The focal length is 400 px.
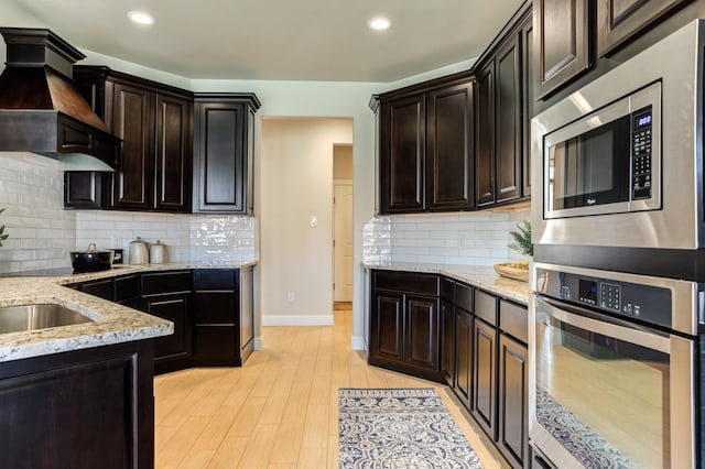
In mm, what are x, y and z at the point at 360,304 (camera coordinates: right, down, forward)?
(84, 710, 4090)

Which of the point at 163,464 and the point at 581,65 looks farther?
the point at 163,464

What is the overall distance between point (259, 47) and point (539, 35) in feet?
8.29

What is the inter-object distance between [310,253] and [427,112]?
8.38 ft

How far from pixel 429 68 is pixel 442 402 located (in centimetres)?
287

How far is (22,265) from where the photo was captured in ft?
9.07

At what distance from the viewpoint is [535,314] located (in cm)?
134

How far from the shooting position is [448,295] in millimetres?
2852

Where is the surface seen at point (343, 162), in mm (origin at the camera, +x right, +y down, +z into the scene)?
(-152, -1169, 6527)

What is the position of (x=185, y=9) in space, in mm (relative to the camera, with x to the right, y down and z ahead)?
(-1137, -1535, 2746)

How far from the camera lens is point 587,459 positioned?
41.8 inches

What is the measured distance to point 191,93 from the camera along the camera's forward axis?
3.62m

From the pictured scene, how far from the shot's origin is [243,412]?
2.63 meters

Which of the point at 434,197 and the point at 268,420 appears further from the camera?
the point at 434,197

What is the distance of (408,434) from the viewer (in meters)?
2.32

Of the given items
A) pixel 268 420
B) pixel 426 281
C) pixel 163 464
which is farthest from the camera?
pixel 426 281

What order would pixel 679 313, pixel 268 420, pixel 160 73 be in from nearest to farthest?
1. pixel 679 313
2. pixel 268 420
3. pixel 160 73

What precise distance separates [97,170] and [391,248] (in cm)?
262

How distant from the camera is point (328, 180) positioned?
17.3 ft

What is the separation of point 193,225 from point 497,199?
292 centimetres

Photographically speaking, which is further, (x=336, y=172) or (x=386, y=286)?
(x=336, y=172)

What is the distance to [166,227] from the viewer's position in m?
3.88

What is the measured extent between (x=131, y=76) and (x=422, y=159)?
97.9 inches
